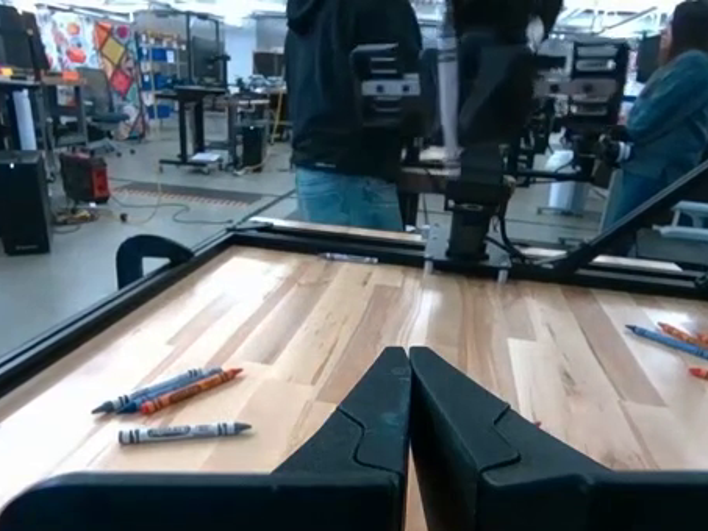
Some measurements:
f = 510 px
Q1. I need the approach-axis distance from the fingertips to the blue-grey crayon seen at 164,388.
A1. The blue-grey crayon seen at 164,388 is 26.6 cm ahead.

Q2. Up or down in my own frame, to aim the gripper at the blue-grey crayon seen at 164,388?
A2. Shift down.

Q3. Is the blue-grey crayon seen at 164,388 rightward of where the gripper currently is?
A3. nope

